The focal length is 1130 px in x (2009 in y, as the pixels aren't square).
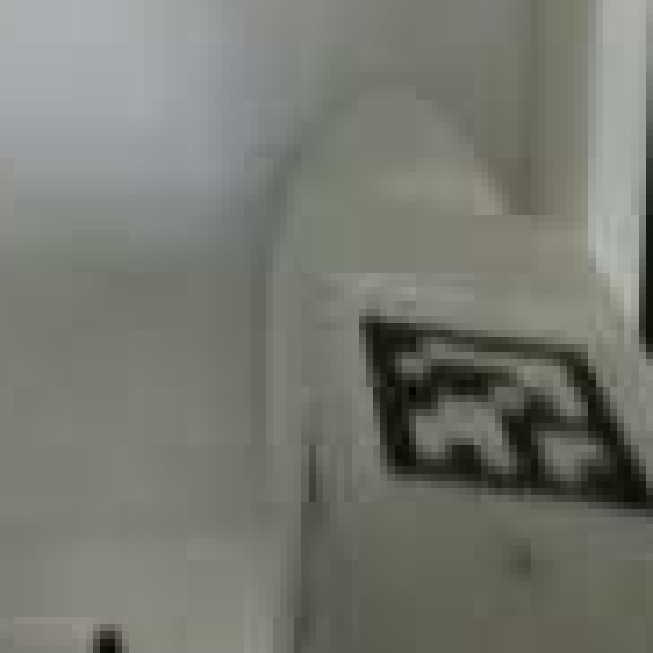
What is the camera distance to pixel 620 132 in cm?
13.7

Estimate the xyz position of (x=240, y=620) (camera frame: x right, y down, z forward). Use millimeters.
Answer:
(-11, 21, 148)

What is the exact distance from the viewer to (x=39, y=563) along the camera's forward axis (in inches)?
6.17

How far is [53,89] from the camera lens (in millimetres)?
146

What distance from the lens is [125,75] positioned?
0.480ft

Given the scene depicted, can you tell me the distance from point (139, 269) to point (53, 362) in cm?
1.3

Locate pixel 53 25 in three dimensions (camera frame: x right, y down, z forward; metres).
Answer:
(-0.035, -0.022, 0.145)

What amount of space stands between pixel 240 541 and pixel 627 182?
0.192 ft

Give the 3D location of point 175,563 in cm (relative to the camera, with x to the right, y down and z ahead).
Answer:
(-2.0, 1.8, 15.6)

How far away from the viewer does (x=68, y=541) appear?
157 millimetres

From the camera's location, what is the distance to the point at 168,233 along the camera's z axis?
5.92 inches

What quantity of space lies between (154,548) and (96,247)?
25 millimetres

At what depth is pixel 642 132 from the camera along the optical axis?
0.137 meters

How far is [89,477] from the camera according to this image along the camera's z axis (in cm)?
15.6

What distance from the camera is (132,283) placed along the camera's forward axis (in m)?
0.151
